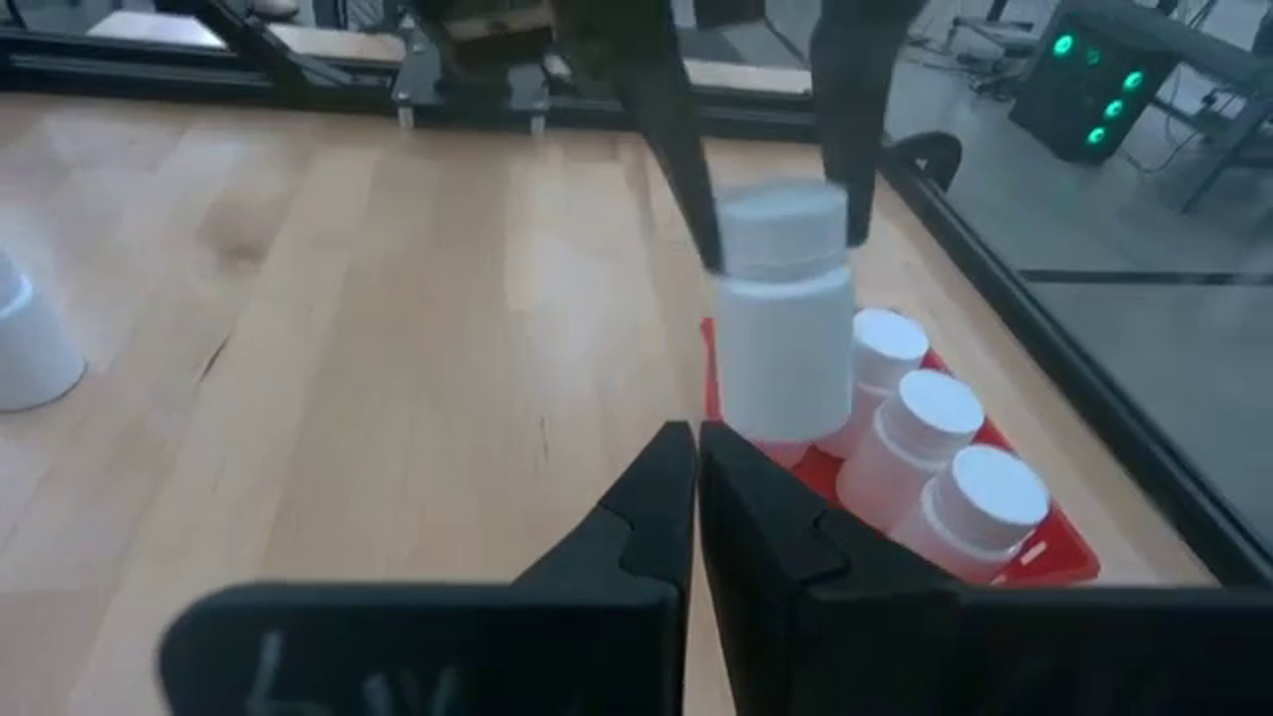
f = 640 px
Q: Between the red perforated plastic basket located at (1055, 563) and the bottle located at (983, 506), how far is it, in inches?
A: The distance is about 1.7 in.
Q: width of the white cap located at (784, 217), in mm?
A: 32 mm, roughly.
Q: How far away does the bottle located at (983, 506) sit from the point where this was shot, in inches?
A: Roughly 9.1 in.
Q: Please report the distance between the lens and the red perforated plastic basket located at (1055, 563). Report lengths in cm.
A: 24.2 cm, roughly.
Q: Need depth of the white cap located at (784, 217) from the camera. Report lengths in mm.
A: Around 163 mm.
